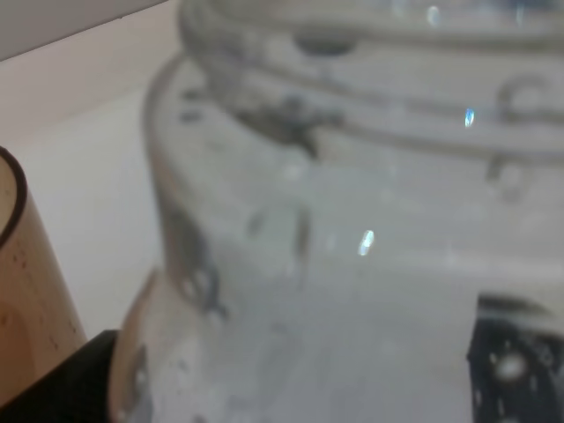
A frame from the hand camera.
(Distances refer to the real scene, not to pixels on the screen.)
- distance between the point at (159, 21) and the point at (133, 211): 23 centimeters
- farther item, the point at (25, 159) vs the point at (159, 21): the point at (159, 21)
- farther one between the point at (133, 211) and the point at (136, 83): the point at (136, 83)
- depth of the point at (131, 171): 25 centimeters
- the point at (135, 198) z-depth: 24 centimeters
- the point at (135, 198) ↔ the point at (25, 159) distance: 7 centimeters
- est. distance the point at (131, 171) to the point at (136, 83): 10 centimeters
